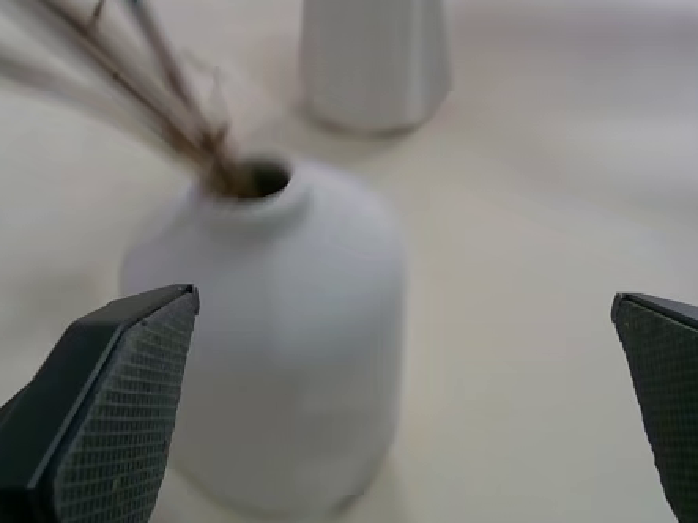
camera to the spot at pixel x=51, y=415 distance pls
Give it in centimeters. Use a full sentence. In camera coordinates, the spot at pixel x=51, y=415 has a depth of 6.3 cm.
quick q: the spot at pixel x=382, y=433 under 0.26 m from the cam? Yes.
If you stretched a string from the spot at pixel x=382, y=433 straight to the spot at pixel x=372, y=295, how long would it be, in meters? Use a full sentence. Measured in 3D, the distance from the spot at pixel x=382, y=433 to the spot at pixel x=372, y=295 is 0.055 m.
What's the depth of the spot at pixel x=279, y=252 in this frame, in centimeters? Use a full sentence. The camera sees the spot at pixel x=279, y=252 at a depth of 13.0 cm.
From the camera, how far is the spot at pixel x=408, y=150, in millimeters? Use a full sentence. Along the camera's viewing axis, the spot at pixel x=408, y=150 is 317 mm out.
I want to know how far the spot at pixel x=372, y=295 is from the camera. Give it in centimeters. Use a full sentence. Measured from the camera, the spot at pixel x=372, y=295 is 13.9 cm away.
